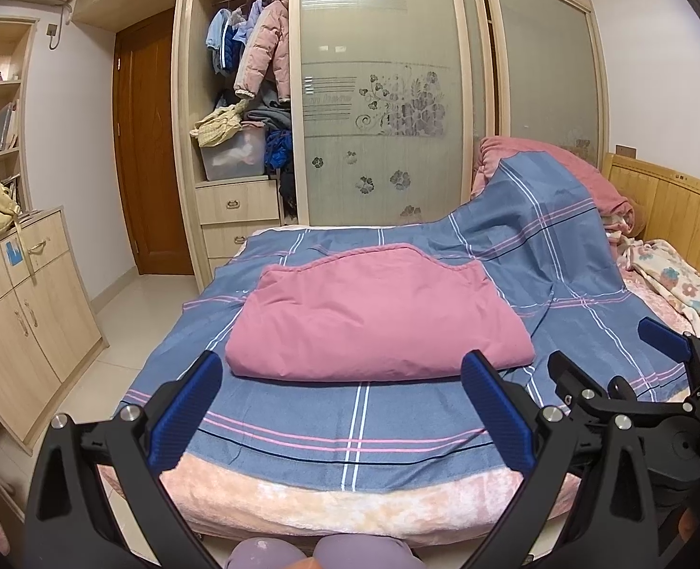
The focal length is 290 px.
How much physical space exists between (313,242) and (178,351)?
63.8 centimetres

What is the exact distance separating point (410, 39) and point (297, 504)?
1.563m

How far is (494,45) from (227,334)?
5.462 feet

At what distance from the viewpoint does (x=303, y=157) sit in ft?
3.957

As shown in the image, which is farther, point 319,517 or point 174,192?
point 174,192

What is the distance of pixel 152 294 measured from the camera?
68.05 inches

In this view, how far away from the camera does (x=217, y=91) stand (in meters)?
1.357

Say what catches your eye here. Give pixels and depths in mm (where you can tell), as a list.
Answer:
- pink garment (378,318): 496 mm
- low cabinet (21,313)
- wardrobe (378,94): 1099 mm

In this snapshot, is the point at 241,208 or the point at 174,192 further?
the point at 174,192

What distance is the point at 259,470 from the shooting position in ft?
1.011

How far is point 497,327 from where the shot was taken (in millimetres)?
499

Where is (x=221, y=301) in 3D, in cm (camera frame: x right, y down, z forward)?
(-30.7, 4.3, 65.9)

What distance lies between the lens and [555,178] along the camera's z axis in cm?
79.7

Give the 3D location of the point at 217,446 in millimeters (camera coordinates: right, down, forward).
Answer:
(-178, 225, 330)

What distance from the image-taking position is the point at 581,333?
1.736 ft

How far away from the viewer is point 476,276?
635 mm

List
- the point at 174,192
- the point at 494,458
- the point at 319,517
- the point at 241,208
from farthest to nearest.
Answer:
the point at 174,192 → the point at 241,208 → the point at 494,458 → the point at 319,517

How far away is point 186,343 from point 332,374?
314 millimetres
